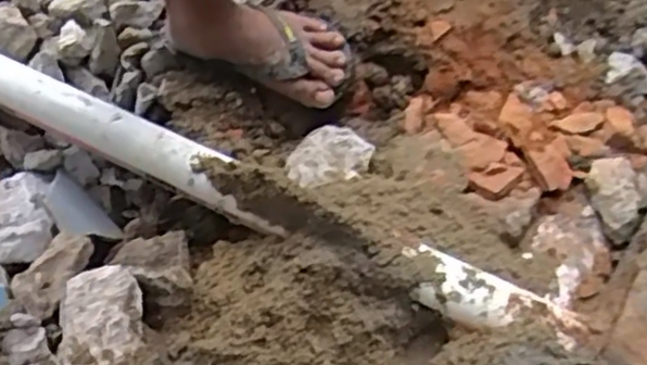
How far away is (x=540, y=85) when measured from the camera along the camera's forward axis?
3.203ft

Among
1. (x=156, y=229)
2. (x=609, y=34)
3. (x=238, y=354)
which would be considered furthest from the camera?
(x=609, y=34)

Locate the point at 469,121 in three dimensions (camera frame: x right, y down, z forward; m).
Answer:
(0.161, -0.067, 0.910)

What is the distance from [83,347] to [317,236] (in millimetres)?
261

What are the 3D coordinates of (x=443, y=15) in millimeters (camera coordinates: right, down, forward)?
(136, -195, 953)

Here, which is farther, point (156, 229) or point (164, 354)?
point (156, 229)

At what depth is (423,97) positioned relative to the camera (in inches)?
36.42

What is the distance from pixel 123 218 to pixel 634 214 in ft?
1.903

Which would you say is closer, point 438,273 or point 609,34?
point 438,273

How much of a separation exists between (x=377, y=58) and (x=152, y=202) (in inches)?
12.71

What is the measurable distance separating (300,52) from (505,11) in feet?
0.927

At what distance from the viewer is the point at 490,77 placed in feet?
3.119

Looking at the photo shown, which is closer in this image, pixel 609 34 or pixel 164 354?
pixel 164 354

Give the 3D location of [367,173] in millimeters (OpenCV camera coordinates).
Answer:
(46, -9, 881)

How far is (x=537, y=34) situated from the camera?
1.032 m

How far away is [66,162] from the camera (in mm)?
920

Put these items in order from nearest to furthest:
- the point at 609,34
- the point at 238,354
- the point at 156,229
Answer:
the point at 238,354, the point at 156,229, the point at 609,34

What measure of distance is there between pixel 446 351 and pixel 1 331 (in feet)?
1.473

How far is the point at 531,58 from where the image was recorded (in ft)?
3.301

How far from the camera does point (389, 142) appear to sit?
921mm

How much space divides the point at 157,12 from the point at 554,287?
0.576 metres

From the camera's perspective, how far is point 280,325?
73.3 cm

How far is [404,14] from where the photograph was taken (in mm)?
945
